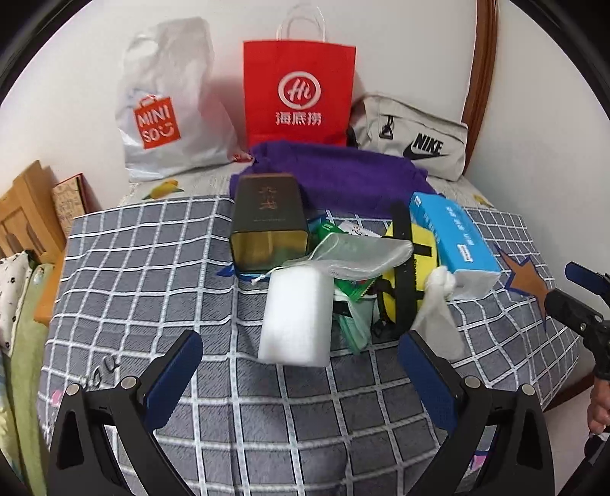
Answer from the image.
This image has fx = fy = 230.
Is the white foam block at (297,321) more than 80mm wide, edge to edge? no
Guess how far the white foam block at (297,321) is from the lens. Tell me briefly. Somewhere near 176mm.
